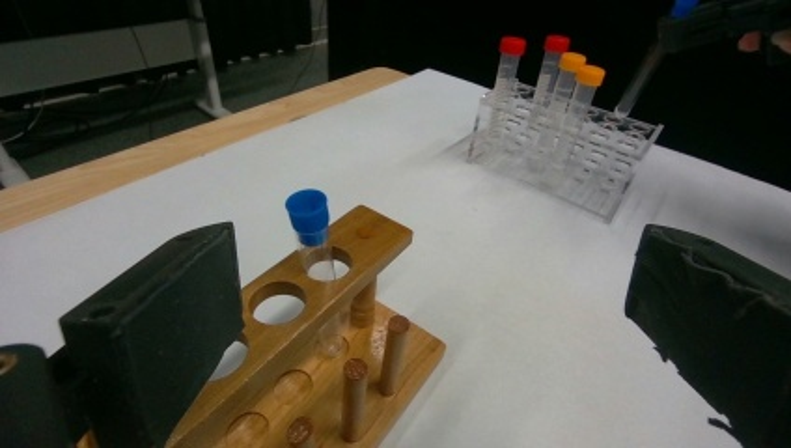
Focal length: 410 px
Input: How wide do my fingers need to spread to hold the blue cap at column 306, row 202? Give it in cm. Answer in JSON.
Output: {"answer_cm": 1.4}
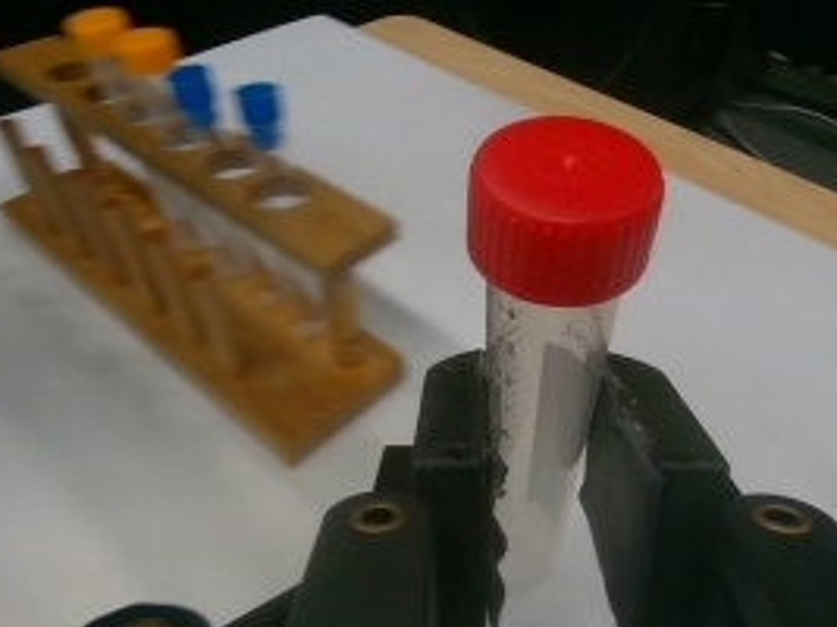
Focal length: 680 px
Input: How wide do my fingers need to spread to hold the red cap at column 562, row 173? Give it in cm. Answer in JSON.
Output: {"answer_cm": 1.6}
